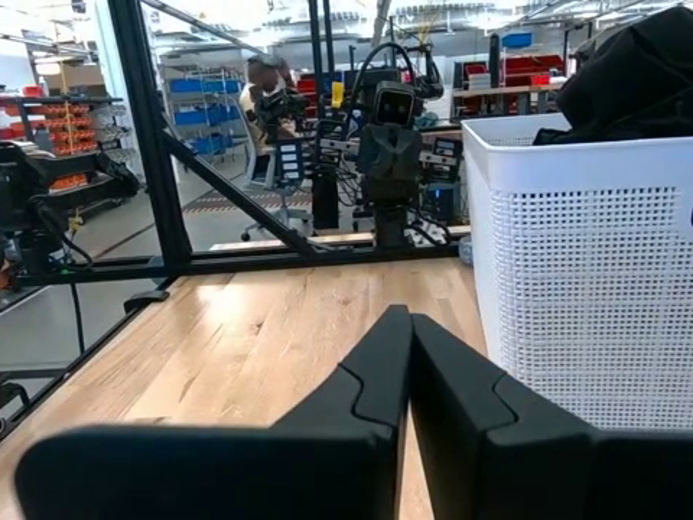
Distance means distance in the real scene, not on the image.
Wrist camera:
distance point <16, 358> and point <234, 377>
270.4 cm
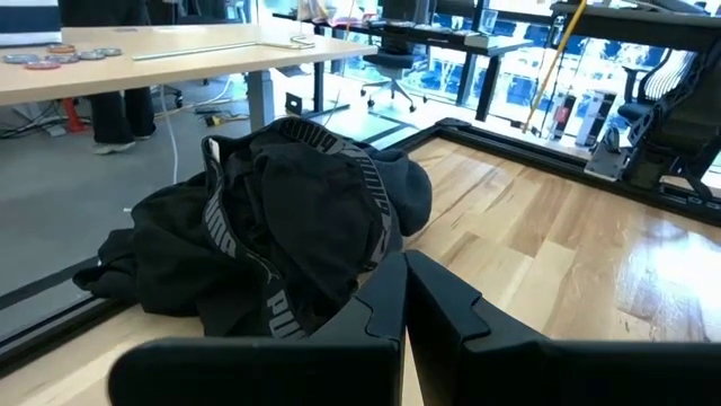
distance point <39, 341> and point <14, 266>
148.2 cm
